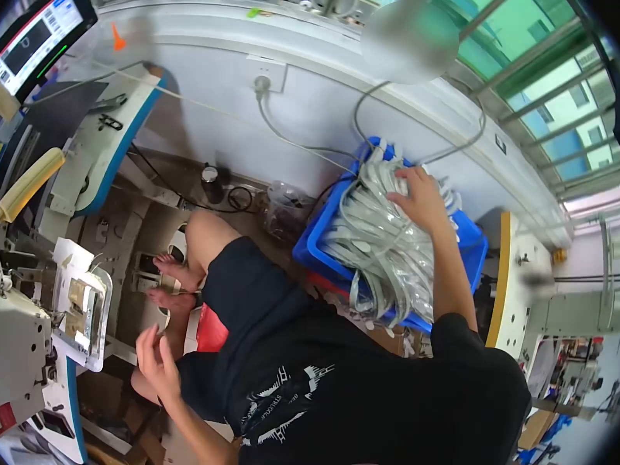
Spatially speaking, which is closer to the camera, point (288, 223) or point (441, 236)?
point (441, 236)

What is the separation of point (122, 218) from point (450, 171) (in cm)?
150.7

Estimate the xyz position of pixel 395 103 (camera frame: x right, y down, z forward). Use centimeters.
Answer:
(18.7, -27.9, 44.3)

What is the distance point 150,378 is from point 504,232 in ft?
3.252

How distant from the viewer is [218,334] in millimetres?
556

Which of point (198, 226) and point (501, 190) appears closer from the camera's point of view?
point (198, 226)

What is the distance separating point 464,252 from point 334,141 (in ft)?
1.742

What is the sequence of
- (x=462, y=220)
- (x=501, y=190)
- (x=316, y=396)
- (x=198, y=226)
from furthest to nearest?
(x=501, y=190) → (x=462, y=220) → (x=198, y=226) → (x=316, y=396)

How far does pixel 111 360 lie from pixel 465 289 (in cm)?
132.3

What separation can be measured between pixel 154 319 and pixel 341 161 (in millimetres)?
1054

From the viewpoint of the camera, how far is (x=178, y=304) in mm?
854

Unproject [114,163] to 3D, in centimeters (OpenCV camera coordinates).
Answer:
(-41.8, -15.4, 37.4)

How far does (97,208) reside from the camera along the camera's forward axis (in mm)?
365

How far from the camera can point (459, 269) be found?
0.368 m

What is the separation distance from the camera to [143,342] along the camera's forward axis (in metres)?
0.324

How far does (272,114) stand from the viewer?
0.586 metres

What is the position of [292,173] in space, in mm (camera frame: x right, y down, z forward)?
(-69, -244, 971)

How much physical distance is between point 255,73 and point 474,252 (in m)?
0.796

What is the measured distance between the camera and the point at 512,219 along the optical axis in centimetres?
58.1

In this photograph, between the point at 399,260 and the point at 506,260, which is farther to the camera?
the point at 506,260

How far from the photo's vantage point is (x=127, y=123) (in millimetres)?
373

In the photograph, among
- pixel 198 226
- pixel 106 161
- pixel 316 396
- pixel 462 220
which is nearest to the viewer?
pixel 316 396

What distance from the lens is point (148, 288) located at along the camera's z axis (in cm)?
91.3
